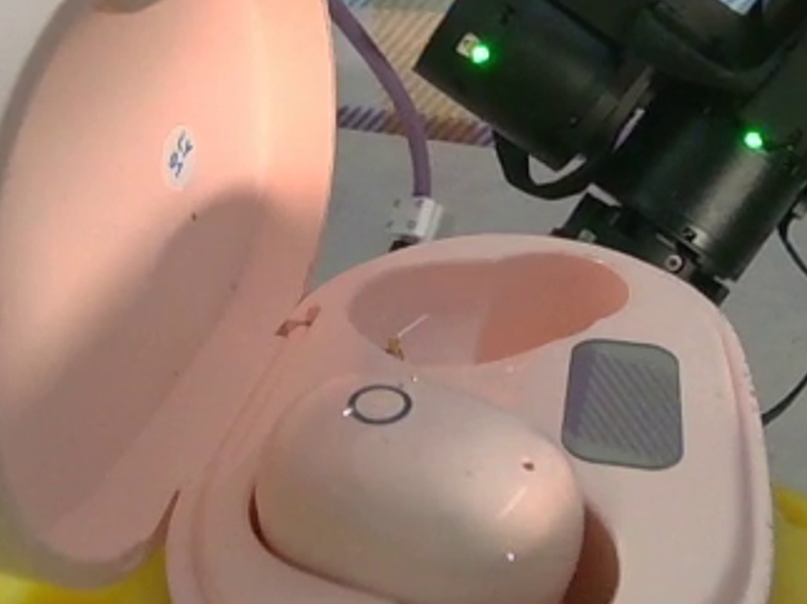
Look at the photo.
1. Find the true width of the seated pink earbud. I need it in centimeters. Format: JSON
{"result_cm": 1.3}
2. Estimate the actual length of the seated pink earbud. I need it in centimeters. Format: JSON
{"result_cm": 2.0}
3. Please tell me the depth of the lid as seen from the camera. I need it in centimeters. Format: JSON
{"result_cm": 6.8}
